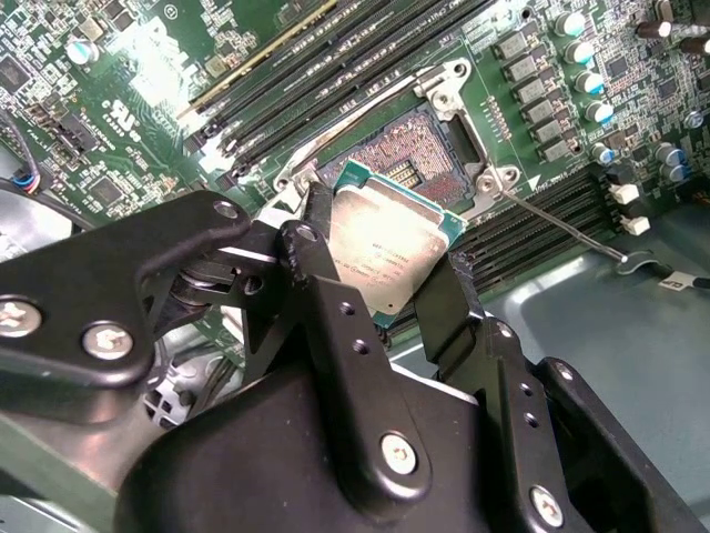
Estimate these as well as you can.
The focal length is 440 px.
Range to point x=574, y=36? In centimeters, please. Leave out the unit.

17.9

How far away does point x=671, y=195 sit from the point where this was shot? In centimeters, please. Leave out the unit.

21.9

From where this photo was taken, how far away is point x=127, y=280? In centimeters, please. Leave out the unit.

7.2

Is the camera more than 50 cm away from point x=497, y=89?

Nope

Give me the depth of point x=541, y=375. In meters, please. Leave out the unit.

0.110

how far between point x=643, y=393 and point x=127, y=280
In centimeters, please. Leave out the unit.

18.5

